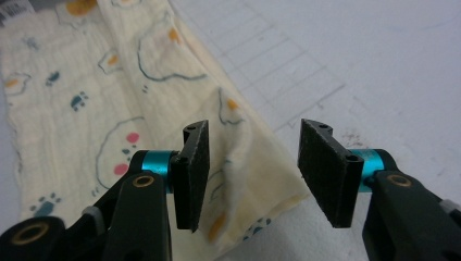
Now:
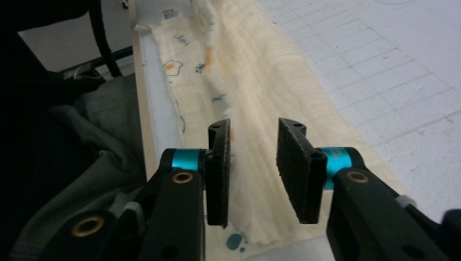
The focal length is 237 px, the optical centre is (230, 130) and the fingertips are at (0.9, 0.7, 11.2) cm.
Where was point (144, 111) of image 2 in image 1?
out of view
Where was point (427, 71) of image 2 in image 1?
[301, 50]
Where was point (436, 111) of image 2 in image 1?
[308, 97]
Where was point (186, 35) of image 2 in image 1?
[37, 36]
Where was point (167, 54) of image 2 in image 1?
[11, 66]
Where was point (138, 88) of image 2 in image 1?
out of view
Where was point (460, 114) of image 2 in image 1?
[330, 98]
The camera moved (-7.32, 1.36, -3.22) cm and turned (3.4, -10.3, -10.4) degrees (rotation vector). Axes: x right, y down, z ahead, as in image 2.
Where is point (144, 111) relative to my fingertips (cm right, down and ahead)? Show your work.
In image 1: out of view, so can't triangulate
Depth ≈ 23.8 cm
Right of the camera = (x - centre x) × depth / focal length = (144 - 230) × 23.8 / 237 = -8.6 cm
Down from the camera = (y - centre y) × depth / focal length = (111 - 130) × 23.8 / 237 = -1.9 cm
From the fingertips = (right, down, depth) - fingertips = (-8.6, -1.9, 23.8) - (0.9, 0.7, 11.2) = (-9.5, -2.6, 12.6) cm
Between the fingers? no
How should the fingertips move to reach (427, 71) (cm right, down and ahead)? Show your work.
In image 1: (301, 50)
Lens distortion: small
Corrected for the turn = (301, 50) rotated by (-3.4, 10.3, 10.4) degrees = (362, 79)
Disparity in x = 362 - 427 = -65 px
Pixels from centre = 362 - 230 = 132 px
Depth = (focal length × move right - pixels from centre × move ahead) / disparity = (237 × (-7.32) - 132 × (-3.22)) / (-65) = (-1734.84 - (-425.04)) / (-65) = -1309.8 / (-65) = 20.2 cm
Right of the camera ≈ 17.1 cm
Down from the camera ≈ -5.0 cm
From the fingertips = (right, down, depth) - fingertips = (17.1, -5.0, 20.2) - (0.9, 0.7, 11.2) = (16.2, -5.7, 9.0) cm
Between the fingers? no
